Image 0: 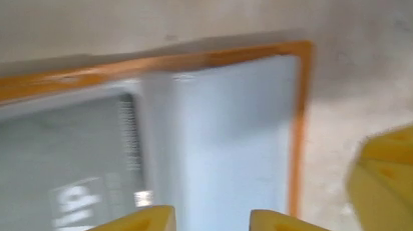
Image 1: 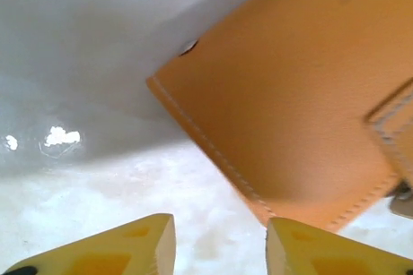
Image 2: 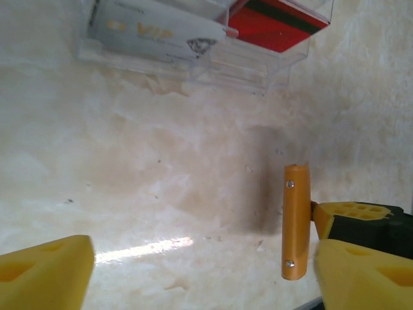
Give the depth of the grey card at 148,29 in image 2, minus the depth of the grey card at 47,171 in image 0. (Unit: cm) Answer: 4.7 cm
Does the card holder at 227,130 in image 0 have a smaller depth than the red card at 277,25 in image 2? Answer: Yes
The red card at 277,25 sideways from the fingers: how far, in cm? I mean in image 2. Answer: Right 6.2 cm
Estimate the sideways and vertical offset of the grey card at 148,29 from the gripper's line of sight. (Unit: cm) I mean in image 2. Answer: Left 3.9 cm; up 7.5 cm
